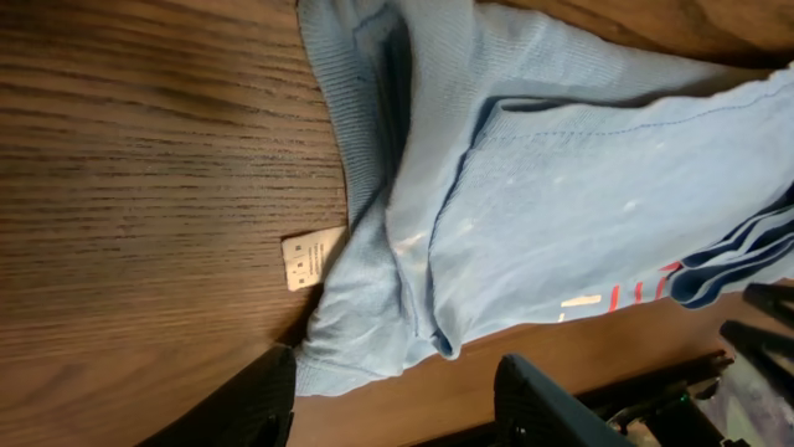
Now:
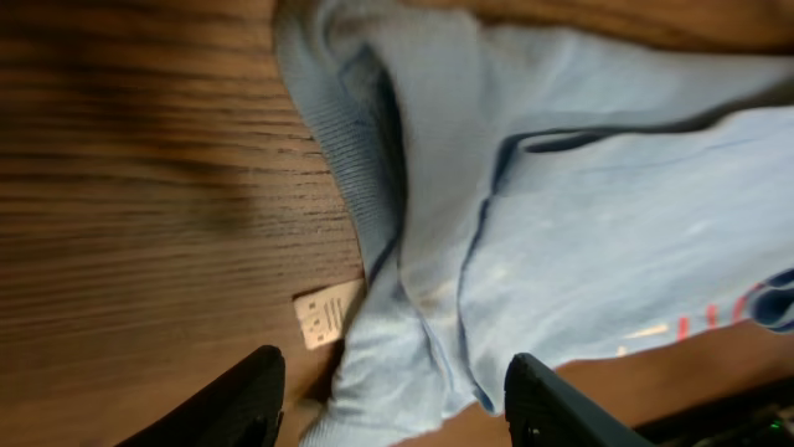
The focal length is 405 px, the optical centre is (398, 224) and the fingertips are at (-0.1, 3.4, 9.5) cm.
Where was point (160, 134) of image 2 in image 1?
[186, 69]
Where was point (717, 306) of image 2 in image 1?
[644, 282]
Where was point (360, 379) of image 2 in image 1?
[335, 320]
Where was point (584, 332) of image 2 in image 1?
[532, 294]
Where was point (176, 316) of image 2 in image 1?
[174, 246]
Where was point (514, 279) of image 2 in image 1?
[478, 235]
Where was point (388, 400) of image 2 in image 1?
[359, 342]
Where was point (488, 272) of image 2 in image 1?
[458, 225]
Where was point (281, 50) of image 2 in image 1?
[303, 2]
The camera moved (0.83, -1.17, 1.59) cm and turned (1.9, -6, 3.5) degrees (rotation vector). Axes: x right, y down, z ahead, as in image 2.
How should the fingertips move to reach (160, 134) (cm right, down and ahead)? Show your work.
Same point in image 1: (186, 69)
Lens distortion: small
Without the rotation = (186, 69) rotated by (-1.9, 6, -3.5) degrees = (231, 102)
Parallax in x = 231 - 160 = 71 px
Pixels from centre = 231 - 398 = -167 px
Depth = (focal length * move right - pixels from centre * move ahead) / parallax = (405 * 0.83 - (-167) * 1.59) / 71 = (336.15 - (-265.53)) / 71 = 601.68 / 71 = 8.5 cm
Right of the camera = (x - centre x) * depth / focal length = (160 - 398) * 8.5 / 405 = -5.0 cm
Down from the camera = (y - centre y) * depth / focal length = (134 - 224) * 8.5 / 405 = -1.9 cm
Offset = (right, down, depth) - fingertips = (-5.0, -1.9, 8.5) - (-0.1, 3.4, 9.5) = (-4.9, -5.3, -1.0) cm
Between the fingers? no
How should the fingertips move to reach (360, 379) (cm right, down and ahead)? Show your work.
Same point in image 1: (335, 320)
Lens distortion: small
Without the rotation = (335, 320) rotated by (-1.9, 6, -3.5) degrees = (384, 336)
Parallax in y = 336 - 379 = -43 px
Pixels from centre = 336 - 224 = 112 px
Depth = (focal length * move down - pixels from centre * move ahead) / parallax = (405 * (-1.17) - 112 * 1.59) / (-43) = (-473.85 - 178.08) / (-43) = -651.93 / (-43) = 15.2 cm
Right of the camera = (x - centre x) * depth / focal length = (360 - 398) * 15.2 / 405 = -1.4 cm
Down from the camera = (y - centre y) * depth / focal length = (379 - 224) * 15.2 / 405 = 5.8 cm
Offset = (right, down, depth) - fingertips = (-1.4, 5.8, 15.2) - (-0.1, 3.4, 9.5) = (-1.3, 2.4, 5.7) cm
Between the fingers? no
